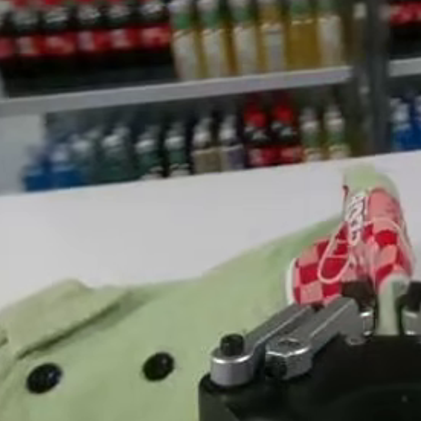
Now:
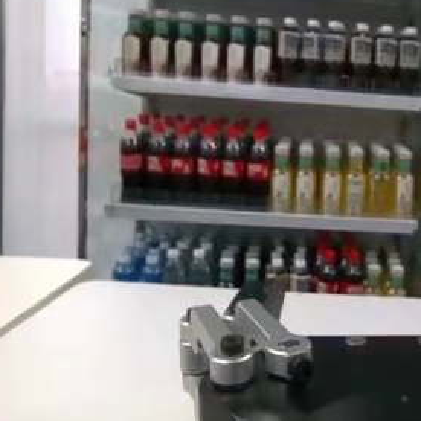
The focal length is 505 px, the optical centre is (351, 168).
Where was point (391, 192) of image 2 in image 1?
[315, 38]
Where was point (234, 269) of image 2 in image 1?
[155, 151]
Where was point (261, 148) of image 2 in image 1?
[155, 8]
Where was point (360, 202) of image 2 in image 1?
[282, 54]
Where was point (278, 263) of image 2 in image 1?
[203, 137]
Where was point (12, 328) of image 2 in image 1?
out of view
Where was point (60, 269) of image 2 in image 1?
out of view
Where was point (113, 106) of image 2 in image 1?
out of view
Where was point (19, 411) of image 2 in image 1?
out of view
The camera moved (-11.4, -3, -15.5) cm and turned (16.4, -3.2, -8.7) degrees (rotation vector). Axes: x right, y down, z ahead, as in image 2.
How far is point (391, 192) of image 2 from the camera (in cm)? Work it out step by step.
In image 1: (315, 38)
Lens distortion: small
Corrected for the turn = (315, 38) rotated by (-16.4, 3.2, 8.7) degrees = (353, 183)
Parallax in x = 353 - 391 = -38 px
Pixels from centre = 353 - 351 = 2 px
Depth = (focal length * move right - pixels from centre * move ahead) / parallax = (505 * (-11.4) - 2 * (-15.5)) / (-38) = (-5757 - (-31)) / (-38) = -5726 / (-38) = 150.7 cm
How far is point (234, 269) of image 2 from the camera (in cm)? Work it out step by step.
In image 1: (155, 151)
Lens distortion: small
Corrected for the turn = (155, 151) rotated by (-16.4, 3.2, 8.7) degrees = (176, 269)
Parallax in x = 176 - 234 = -58 px
Pixels from centre = 176 - 351 = -175 px
Depth = (focal length * move right - pixels from centre * move ahead) / parallax = (505 * (-11.4) - (-175) * (-15.5)) / (-58) = (-5757 - 2712.5) / (-58) = -8469.5 / (-58) = 146.0 cm
